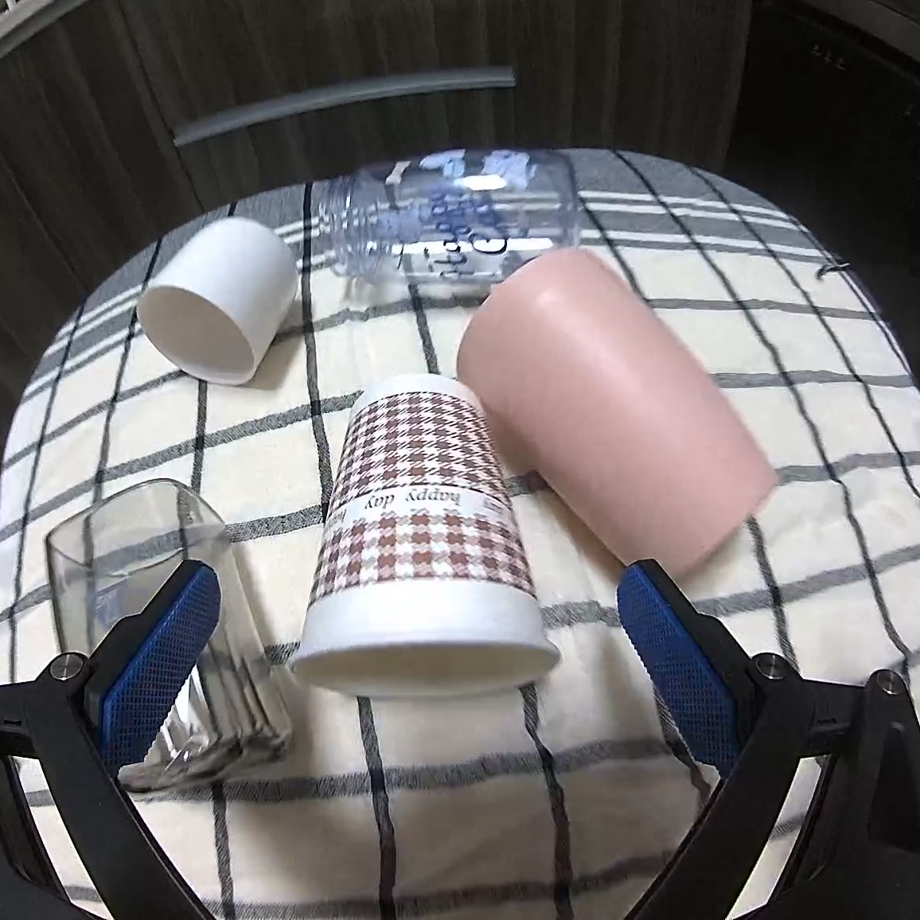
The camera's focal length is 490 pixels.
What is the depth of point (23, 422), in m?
0.248
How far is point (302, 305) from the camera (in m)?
0.265
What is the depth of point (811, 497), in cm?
16.4
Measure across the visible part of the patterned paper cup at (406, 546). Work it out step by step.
True span ≈ 5.7 cm
Edge pixels: (315, 575), (513, 513)
Span in the image = √((513 - 315)² + (575 - 513)²) = 207 px
